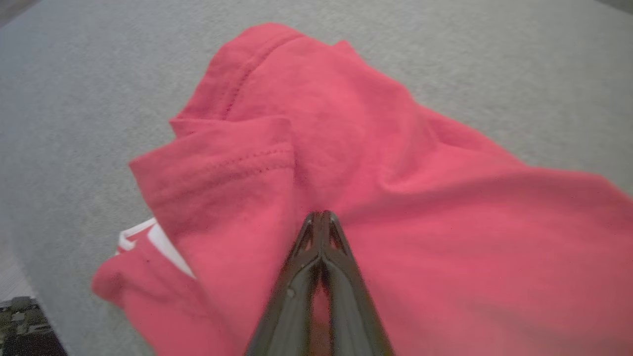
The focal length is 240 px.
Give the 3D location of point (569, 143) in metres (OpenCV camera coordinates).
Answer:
(0.140, -0.030, 0.129)

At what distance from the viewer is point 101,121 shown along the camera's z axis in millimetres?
180

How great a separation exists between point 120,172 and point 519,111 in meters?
0.254

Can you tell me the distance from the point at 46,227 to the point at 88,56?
0.167 m

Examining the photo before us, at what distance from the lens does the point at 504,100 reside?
146 millimetres

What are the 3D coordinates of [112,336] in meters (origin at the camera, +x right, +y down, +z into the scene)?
(-0.111, 0.076, 0.128)

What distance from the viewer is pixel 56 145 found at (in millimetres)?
180

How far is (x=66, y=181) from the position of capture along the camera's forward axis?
16.7 centimetres

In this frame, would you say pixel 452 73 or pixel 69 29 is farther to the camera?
pixel 69 29

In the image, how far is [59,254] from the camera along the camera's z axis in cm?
15.1

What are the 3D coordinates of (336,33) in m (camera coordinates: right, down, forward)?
(0.015, -0.126, 0.185)

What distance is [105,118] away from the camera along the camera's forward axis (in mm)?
180

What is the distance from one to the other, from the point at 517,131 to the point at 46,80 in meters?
0.384

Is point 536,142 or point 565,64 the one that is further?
point 565,64

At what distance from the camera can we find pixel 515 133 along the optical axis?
0.442 ft

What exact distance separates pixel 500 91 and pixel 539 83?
0.096 feet

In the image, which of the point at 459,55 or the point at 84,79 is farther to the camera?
the point at 84,79

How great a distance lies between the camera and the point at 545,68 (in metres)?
0.156

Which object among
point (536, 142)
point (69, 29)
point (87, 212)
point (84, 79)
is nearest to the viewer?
point (536, 142)

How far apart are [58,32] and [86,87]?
0.468ft

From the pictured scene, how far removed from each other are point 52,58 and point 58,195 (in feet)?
0.579

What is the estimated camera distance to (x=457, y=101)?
0.486 ft

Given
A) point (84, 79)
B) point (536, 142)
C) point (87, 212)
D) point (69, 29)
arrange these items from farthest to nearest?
1. point (69, 29)
2. point (84, 79)
3. point (87, 212)
4. point (536, 142)
